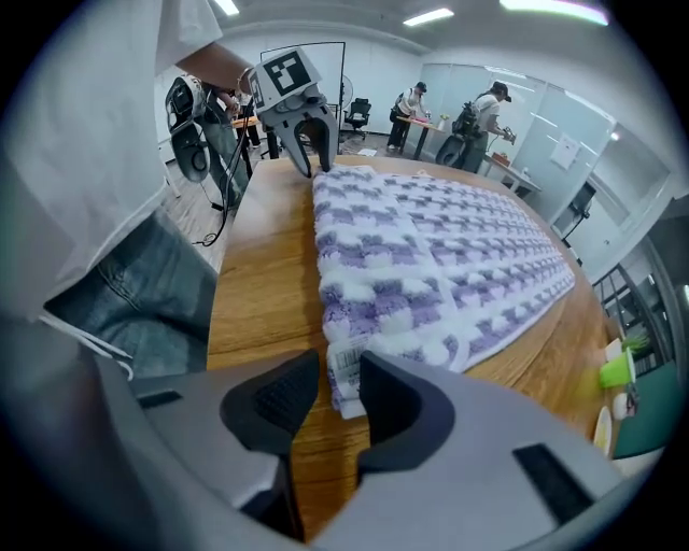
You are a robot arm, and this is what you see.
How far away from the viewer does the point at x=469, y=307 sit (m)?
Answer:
0.116 m
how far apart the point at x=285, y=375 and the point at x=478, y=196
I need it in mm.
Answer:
429 mm
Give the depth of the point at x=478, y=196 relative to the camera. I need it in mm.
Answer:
265 mm
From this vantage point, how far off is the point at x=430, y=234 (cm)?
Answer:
16.8 cm
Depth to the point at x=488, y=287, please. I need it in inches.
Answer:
5.1 in
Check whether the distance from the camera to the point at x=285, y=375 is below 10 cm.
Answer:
yes
